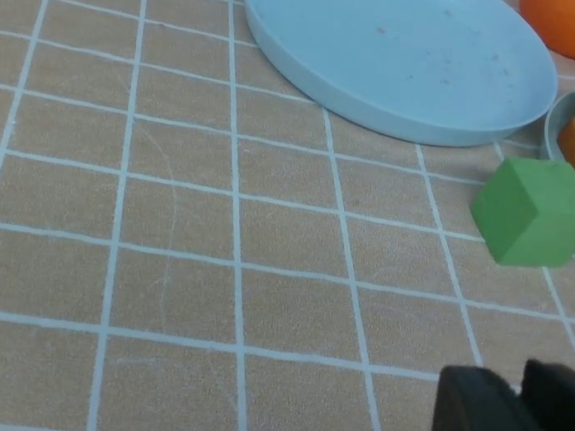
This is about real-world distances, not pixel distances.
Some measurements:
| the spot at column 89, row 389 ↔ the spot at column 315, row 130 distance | 18.2 cm |
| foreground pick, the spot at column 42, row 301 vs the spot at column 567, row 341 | the spot at column 42, row 301 |
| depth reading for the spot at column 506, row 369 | 29.6 cm |
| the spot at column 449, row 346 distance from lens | 29.4 cm |
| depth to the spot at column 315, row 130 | 36.3 cm |
